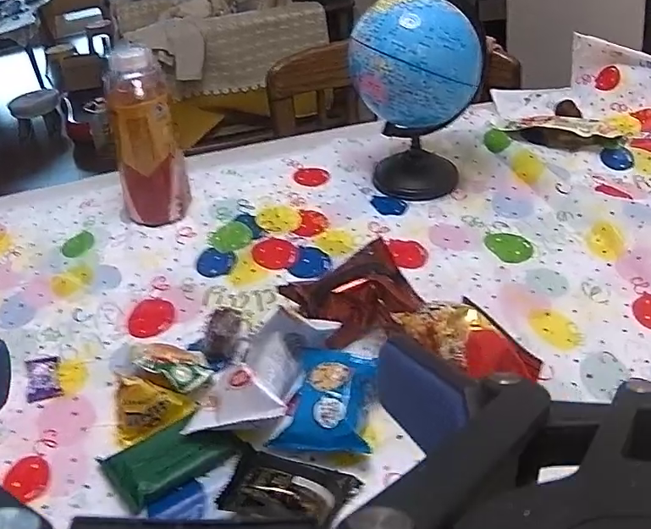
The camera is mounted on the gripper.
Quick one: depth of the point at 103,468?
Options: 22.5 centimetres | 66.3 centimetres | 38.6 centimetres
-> 38.6 centimetres
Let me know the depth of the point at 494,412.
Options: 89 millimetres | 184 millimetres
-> 89 millimetres
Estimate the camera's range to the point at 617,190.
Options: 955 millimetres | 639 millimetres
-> 639 millimetres
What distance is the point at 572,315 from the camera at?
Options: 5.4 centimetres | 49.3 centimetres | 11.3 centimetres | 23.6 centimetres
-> 49.3 centimetres
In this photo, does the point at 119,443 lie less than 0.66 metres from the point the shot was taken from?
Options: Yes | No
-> Yes
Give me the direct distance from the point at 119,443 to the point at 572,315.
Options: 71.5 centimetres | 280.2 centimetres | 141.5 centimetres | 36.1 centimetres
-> 36.1 centimetres
